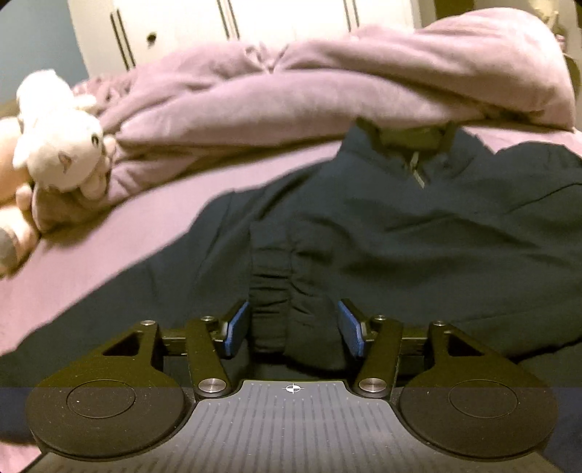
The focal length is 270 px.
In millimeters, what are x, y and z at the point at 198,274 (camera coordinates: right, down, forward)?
(-70, 28, 195)

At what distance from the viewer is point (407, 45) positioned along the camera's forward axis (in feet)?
1.065

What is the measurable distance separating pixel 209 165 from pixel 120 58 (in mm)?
1886

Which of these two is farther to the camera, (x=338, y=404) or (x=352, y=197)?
(x=352, y=197)

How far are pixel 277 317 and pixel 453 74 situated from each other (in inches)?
16.89

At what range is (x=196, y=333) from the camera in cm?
8.9

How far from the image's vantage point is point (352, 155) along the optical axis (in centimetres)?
27.2

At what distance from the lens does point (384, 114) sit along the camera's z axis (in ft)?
1.173

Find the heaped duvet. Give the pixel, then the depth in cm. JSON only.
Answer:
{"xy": [327, 91], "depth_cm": 35.6}

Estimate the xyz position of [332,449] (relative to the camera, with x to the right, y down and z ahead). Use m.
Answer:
(0.008, 0.042, 0.041)

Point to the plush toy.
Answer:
(62, 146)

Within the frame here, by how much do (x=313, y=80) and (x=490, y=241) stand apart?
0.336 meters

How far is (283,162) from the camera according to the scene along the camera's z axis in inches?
15.40

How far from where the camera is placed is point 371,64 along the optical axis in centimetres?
34.4

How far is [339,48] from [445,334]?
0.437 m

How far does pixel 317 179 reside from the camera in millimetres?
255

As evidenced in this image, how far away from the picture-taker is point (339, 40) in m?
0.358

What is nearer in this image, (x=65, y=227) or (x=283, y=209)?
(x=283, y=209)

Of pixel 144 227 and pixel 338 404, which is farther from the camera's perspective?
pixel 144 227
